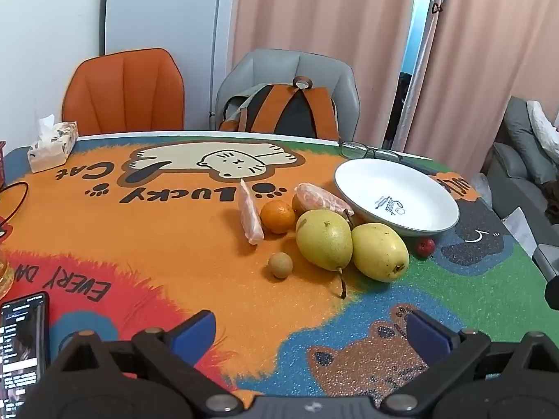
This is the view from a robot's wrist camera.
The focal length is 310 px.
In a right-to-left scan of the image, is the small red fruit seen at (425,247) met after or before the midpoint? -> Before
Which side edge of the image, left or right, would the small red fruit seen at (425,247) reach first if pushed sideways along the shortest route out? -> Right
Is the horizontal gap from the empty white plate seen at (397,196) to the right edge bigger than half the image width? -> No
